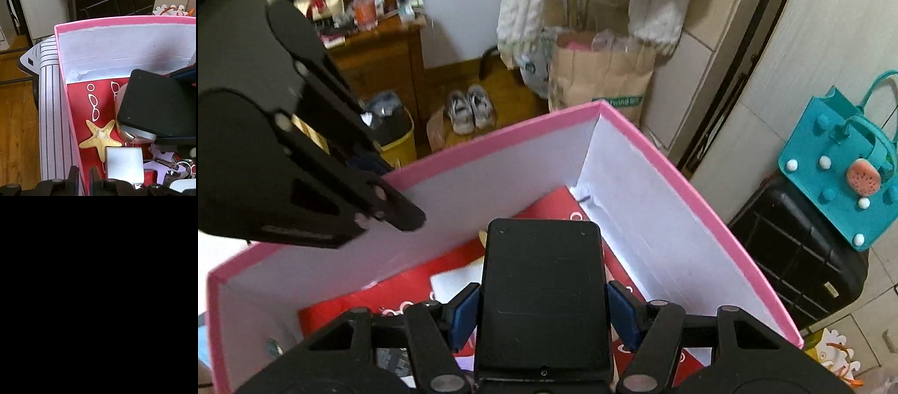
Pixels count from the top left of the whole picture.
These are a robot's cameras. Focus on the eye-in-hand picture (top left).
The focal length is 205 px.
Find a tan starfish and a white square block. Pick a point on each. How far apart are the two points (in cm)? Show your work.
Tan starfish: at (101, 136), depth ~ 23.5 cm
White square block: at (125, 163), depth ~ 21.4 cm
Offset in the image plane ~ 3.8 cm
Depth offset = 23.5 - 21.4 = 2.1 cm
Total distance = sqrt(offset in the image plane**2 + depth offset**2) = sqrt(3.8**2 + 2.1**2) = 4.3 cm
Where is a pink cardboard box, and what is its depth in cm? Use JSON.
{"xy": [134, 19], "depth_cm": 19.6}
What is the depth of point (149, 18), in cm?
19.6
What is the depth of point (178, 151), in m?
0.145
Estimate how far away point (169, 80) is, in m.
0.176
